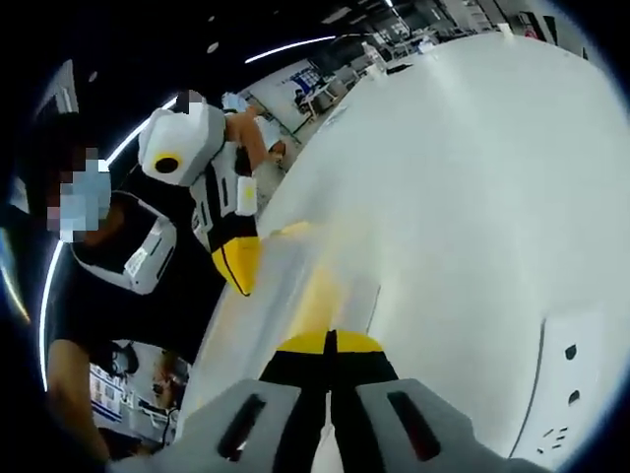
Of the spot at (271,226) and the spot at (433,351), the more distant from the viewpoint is the spot at (271,226).
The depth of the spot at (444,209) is one hundred ninety-two millimetres.
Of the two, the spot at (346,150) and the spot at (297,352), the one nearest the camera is the spot at (297,352).
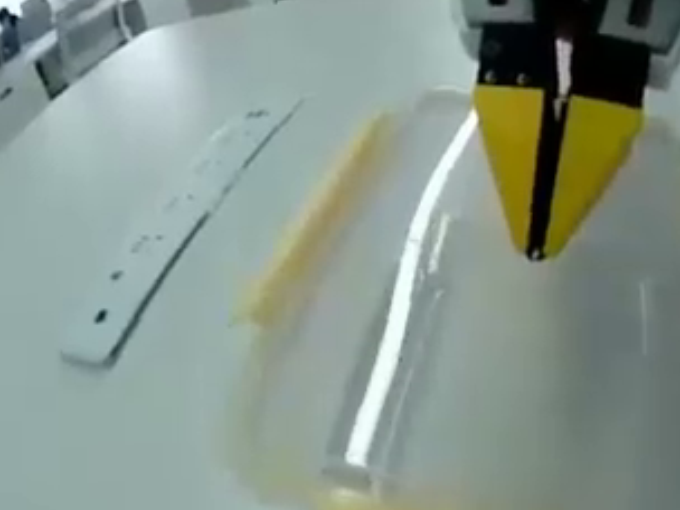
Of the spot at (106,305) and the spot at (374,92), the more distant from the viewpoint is the spot at (374,92).
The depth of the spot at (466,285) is two hundred thirty-one millimetres.
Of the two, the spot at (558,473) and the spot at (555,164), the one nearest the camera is the spot at (555,164).
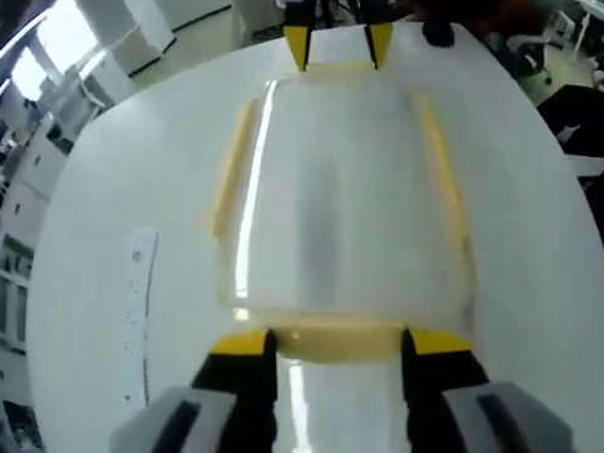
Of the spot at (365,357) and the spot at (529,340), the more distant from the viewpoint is the spot at (529,340).
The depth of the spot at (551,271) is one hundred seventy millimetres.
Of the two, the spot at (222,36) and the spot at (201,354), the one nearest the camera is the spot at (201,354).
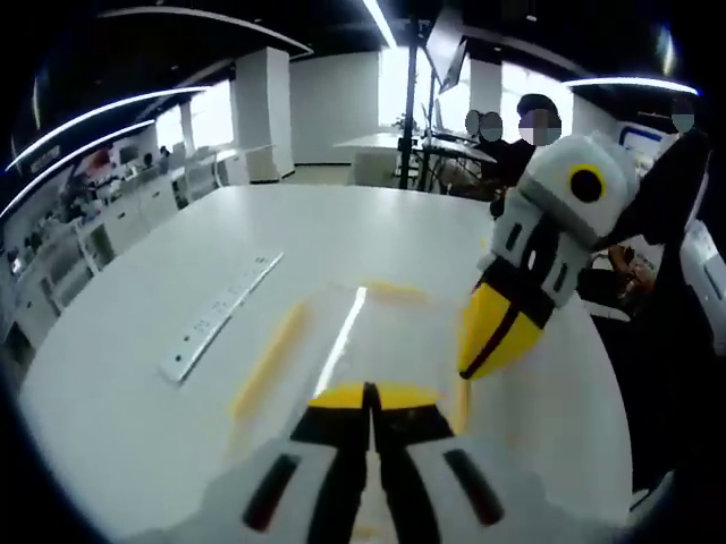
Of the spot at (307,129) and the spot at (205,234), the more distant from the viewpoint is the spot at (307,129).
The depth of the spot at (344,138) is four thousand three hundred thirty-two millimetres.
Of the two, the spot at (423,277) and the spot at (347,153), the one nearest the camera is the spot at (423,277).
